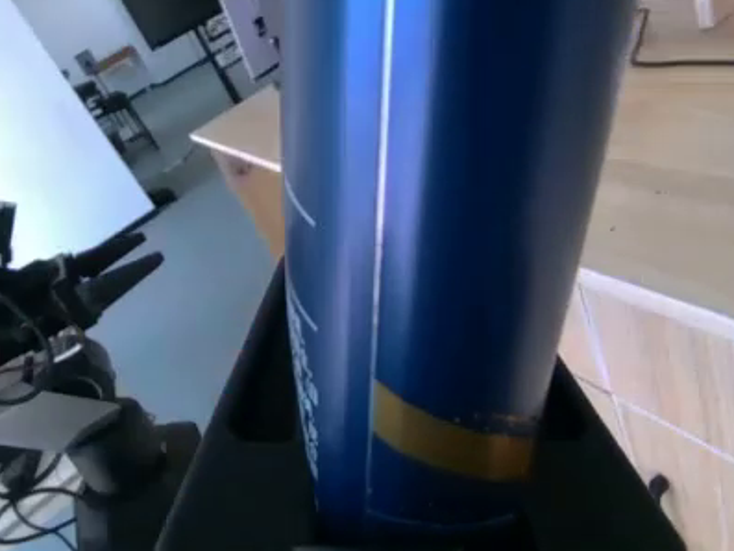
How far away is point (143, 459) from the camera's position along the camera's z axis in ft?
1.71

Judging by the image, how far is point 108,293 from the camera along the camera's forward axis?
0.50m

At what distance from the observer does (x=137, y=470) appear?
1.695 ft

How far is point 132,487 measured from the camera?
51.7 cm
